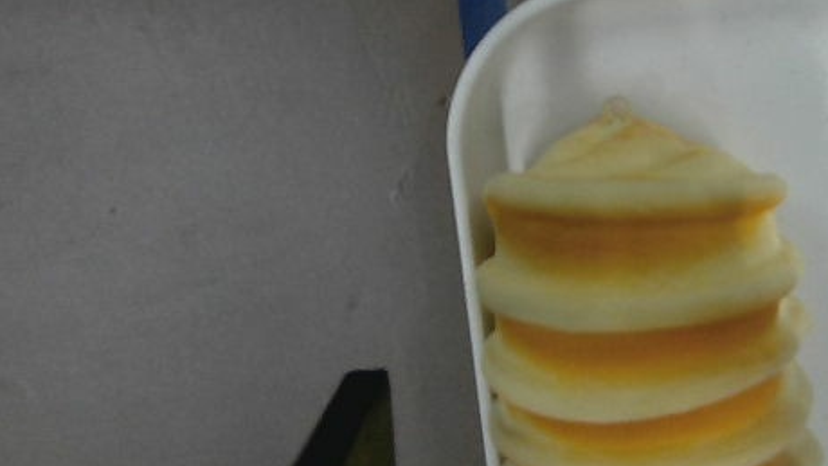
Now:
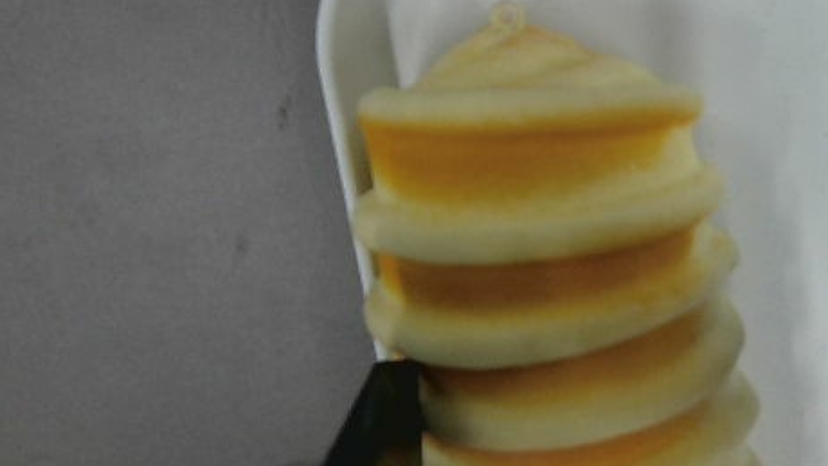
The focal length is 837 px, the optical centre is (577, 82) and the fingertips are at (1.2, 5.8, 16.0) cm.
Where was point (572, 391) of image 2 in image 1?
[676, 442]
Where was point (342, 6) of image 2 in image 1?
[471, 100]
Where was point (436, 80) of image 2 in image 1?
[560, 168]
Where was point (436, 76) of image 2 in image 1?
[558, 164]
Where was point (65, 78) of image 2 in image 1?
[202, 154]
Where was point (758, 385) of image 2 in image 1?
[821, 436]
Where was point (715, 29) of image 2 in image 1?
[785, 119]
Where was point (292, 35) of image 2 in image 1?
[414, 118]
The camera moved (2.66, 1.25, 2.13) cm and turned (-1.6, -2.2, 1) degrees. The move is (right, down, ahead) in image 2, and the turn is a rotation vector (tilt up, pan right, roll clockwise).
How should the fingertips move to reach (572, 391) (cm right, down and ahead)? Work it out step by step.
Same point in image 1: (676, 442)
Lens distortion: small
Corrected for the turn = (676, 442) rotated by (1.6, 2.2, -1) degrees = (713, 414)
Shift in x = 713 − 572 = 141 px
Pixels from centre = 713 − 577 = 136 px
Depth = (focal length × move right − pixels from centre × move ahead) ÷ shift = (837 × 2.66 − 136 × 2.13) ÷ 141 = (2226.42 − 289.68) ÷ 141 = 1936.74 ÷ 141 = 13.7 cm
Right of the camera = (x − centre x) × depth ÷ focal length = (572 − 577) × 13.7 ÷ 837 = -0.1 cm
Down from the camera = (y − centre y) × depth ÷ focal length = (391 − 82) × 13.7 ÷ 837 = 5.1 cm
From the fingertips = (right, down, depth) − fingertips = (-0.1, 5.1, 13.7) − (1.2, 5.8, 16.0) = (-1.3, -0.7, -2.3) cm
Between the fingers? yes
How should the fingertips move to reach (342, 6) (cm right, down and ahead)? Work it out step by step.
Same point in image 1: (471, 100)
Lens distortion: small
Corrected for the turn = (471, 100) rotated by (1.6, 2.2, -1) degrees = (504, 78)
Shift in x = 504 − 342 = 162 px
Pixels from centre = 504 − 577 = -73 px
Depth = (focal length × move right − pixels from centre × move ahead) ÷ shift = (837 × 2.66 − (-73) × 2.13) ÷ 162 = (2226.42 − (-155.49)) ÷ 162 = 2381.91 ÷ 162 = 14.7 cm
Right of the camera = (x − centre x) × depth ÷ focal length = (342 − 577) × 14.7 ÷ 837 = -4.1 cm
Down from the camera = (y − centre y) × depth ÷ focal length = (6 − 82) × 14.7 ÷ 837 = -1.3 cm
From the fingertips = (right, down, depth) − fingertips = (-4.1, -1.3, 14.7) − (1.2, 5.8, 16.0) = (-5.3, -7.1, -1.3) cm
Between the fingers? no
